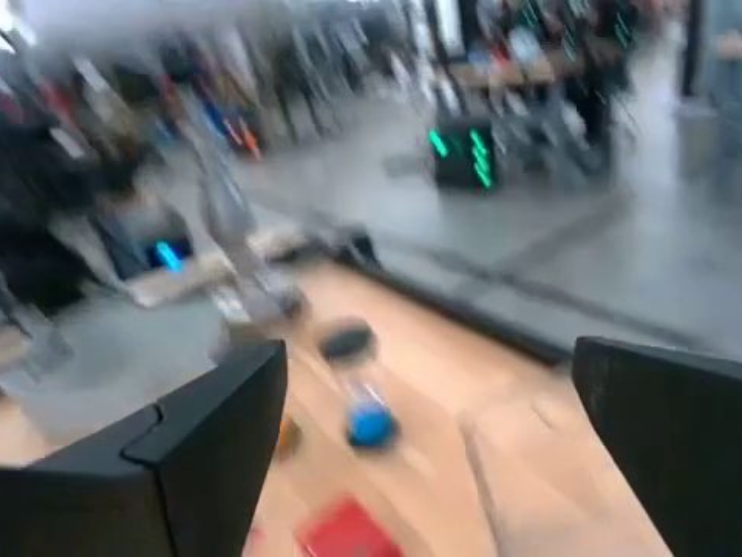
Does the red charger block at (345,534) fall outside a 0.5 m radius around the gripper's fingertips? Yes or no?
No

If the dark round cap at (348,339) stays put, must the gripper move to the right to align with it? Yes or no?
No

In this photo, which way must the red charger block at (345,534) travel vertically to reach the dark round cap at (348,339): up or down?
up

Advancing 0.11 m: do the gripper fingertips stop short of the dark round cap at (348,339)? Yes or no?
Yes

